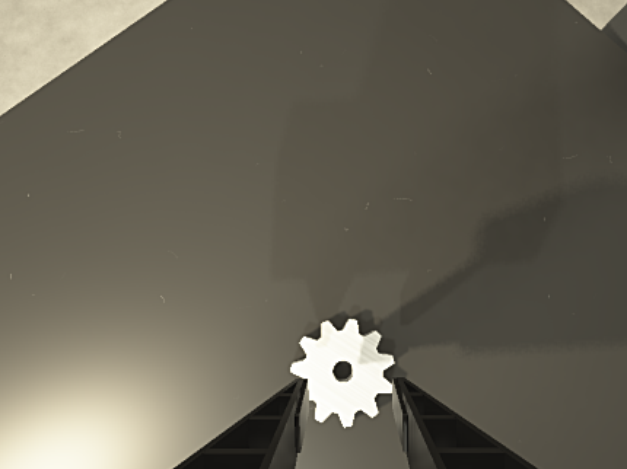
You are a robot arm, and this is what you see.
Pointing the fingers straight at the point at (604, 402) calls for a shift of 121 millimeters to the right and 23 millimeters down.
Using the gripper's own axes, the move from the fingertips to the point at (162, 75) is 100 millimeters to the left, 141 millimeters up and 70 millimeters forward.
Distance from the fingertips to the gear: 28 millimeters.
Along the tool axis, the point at (604, 402) sits beyond the tool tip by 41 millimeters.
